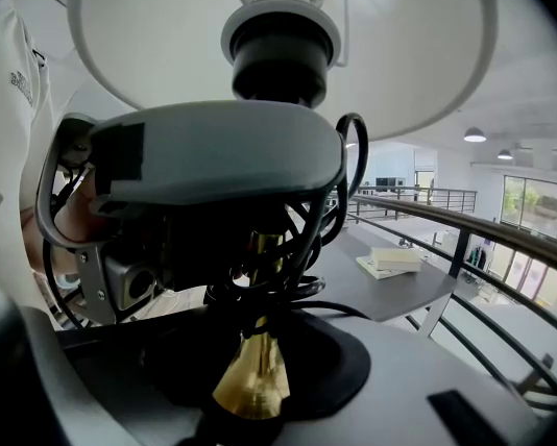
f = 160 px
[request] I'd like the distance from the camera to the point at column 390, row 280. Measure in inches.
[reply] 23.6 inches.
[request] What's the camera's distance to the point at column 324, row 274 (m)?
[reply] 0.703 metres.
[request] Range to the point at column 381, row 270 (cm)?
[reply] 65.9 centimetres.
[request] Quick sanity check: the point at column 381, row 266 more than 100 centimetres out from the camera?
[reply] No.
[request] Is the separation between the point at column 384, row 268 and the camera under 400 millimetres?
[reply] No.
